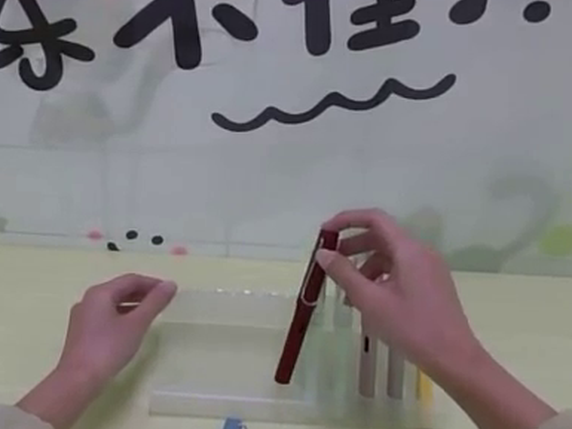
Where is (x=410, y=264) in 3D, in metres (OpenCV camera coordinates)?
(0.074, 0.033, 0.455)

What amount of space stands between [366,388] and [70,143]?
1.087 feet

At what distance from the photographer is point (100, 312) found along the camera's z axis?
51.0cm

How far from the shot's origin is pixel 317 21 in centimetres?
54.9

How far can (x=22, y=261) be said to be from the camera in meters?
0.667

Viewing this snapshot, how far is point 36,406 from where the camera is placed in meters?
0.442

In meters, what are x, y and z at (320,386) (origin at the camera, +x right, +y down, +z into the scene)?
(0.023, 0.144, 0.569)

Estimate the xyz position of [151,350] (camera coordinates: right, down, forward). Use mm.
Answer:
(-115, 127, 605)

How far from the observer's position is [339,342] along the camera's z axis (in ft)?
1.885

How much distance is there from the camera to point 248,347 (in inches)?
23.83

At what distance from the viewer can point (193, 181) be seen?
658 millimetres

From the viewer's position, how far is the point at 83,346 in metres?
0.486

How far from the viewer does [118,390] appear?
0.566 m
